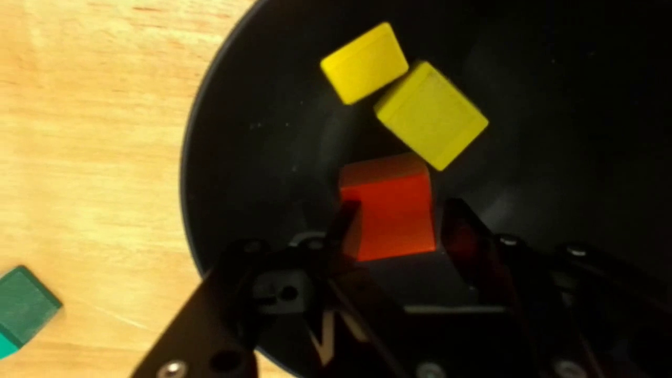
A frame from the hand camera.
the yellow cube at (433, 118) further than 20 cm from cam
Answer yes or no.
no
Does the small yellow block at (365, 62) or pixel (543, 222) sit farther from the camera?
pixel (543, 222)
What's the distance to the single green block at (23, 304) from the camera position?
20.0 cm
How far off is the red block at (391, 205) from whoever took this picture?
15.3 cm
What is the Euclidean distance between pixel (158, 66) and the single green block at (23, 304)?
14.5 cm
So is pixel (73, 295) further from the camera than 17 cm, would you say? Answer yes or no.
yes
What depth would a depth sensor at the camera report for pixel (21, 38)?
16.3 cm
